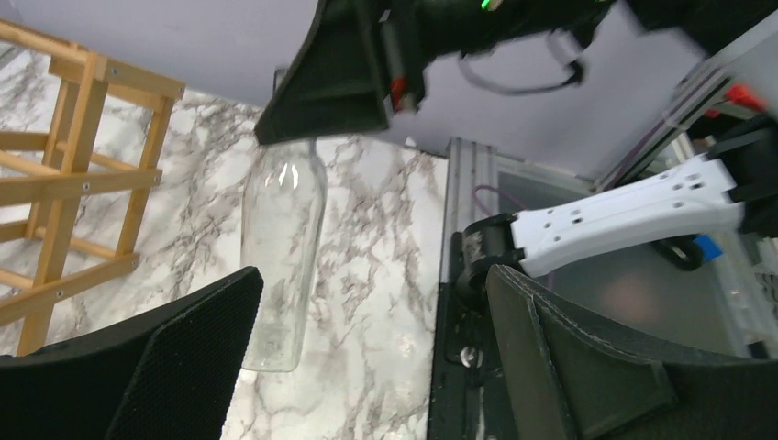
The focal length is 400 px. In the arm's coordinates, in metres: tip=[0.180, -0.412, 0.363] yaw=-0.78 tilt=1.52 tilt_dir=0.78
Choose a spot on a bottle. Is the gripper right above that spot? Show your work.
Bottle: at (284, 192)
Going straight down, the gripper lands at: (316, 434)
Gap right in the image ≈ -0.045 m
Gap up in the image ≈ 0.085 m
Image right, in the arm's axes = (cos(yaw), sin(yaw)) = (cos(-0.78), sin(-0.78)) = (0.711, -0.703)
Image up, in the arm's axes = (-sin(yaw), cos(yaw)) = (0.703, 0.711)
Move = gap right × image right + gap up × image up = -0.045 × (0.711, -0.703) + 0.085 × (0.703, 0.711) = (0.028, 0.092) m
New position = tip + move = (0.180, -0.412) + (0.028, 0.092) = (0.208, -0.320) m
Distance to move = √(0.028² + 0.092²) = 0.096 m
Lined up (within 0.02 m)? 0.096 ≥ 0.02, so no
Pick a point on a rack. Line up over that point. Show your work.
Rack: at (58, 181)
Going straight down, the gripper lands at: (316, 434)
Gap right in the image ≈ -0.233 m
Gap up in the image ≈ 0.146 m
Image right, in the arm's axes = (cos(yaw), sin(yaw)) = (cos(-0.78), sin(-0.78)) = (0.711, -0.703)
Image up, in the arm's axes = (-sin(yaw), cos(yaw)) = (0.703, 0.711)
Move = gap right × image right + gap up × image up = -0.233 × (0.711, -0.703) + 0.146 × (0.703, 0.711) = (-0.063, 0.268) m
New position = tip + move = (0.180, -0.412) + (-0.063, 0.268) = (0.117, -0.144) m
Distance to move = √((-0.063)² + 0.268²) = 0.275 m
Lined up before the move (within 0.02 m)? 0.275 ≥ 0.02, so no
